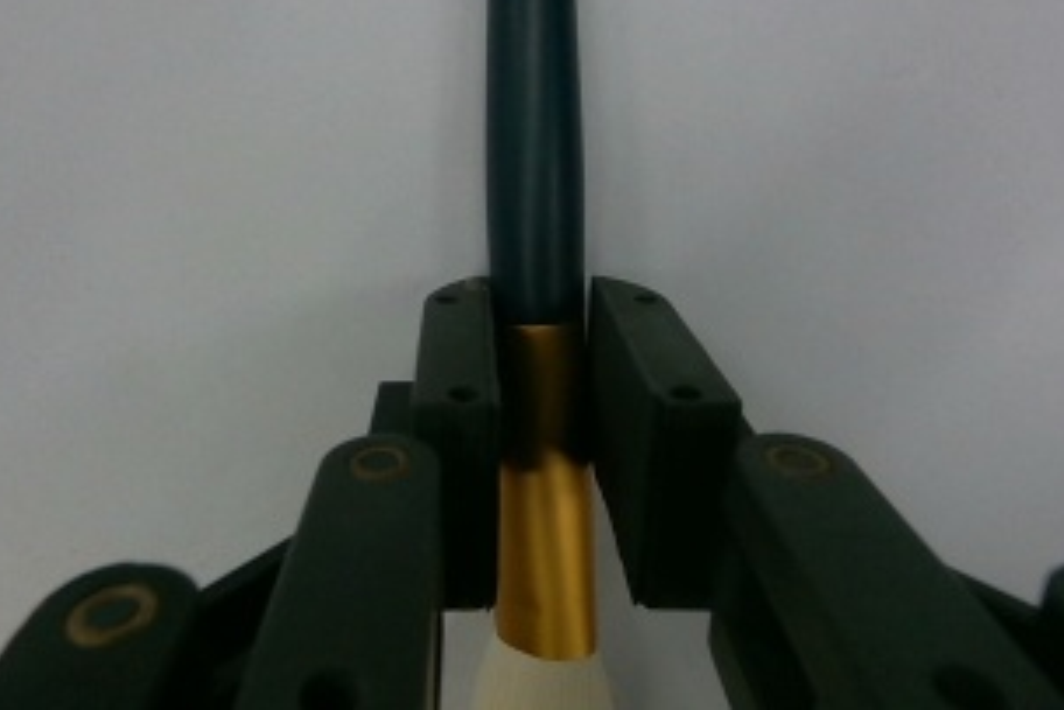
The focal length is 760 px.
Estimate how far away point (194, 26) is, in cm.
10.1
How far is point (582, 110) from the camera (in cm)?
10.4
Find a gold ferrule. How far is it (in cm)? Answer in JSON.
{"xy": [544, 599], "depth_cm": 8.9}
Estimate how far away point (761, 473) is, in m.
0.065
